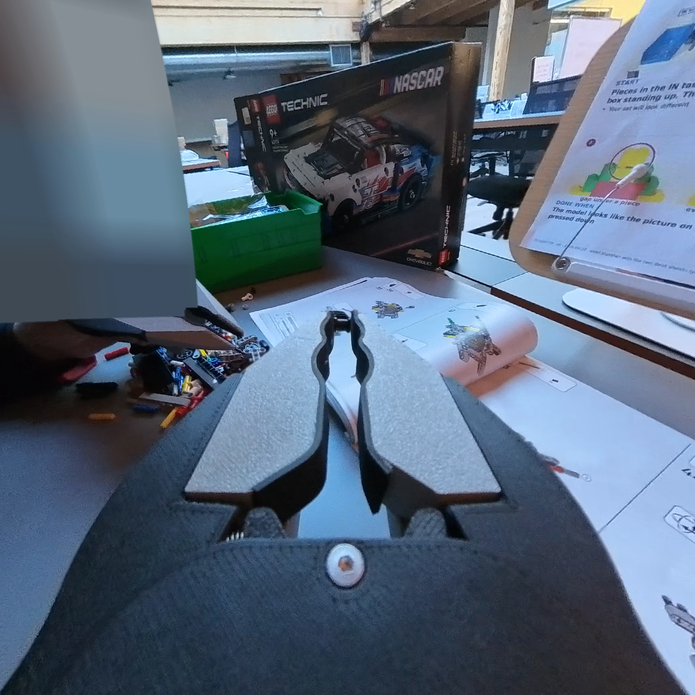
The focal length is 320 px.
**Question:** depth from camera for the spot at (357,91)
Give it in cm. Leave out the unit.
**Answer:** 44.8

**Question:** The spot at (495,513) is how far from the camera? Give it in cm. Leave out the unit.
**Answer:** 6.2

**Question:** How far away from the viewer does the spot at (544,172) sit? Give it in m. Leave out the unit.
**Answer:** 0.333

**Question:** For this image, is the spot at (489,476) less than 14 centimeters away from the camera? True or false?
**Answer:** true

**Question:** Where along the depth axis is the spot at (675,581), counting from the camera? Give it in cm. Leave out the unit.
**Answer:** 15.8

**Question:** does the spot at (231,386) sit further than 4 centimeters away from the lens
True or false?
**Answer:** true

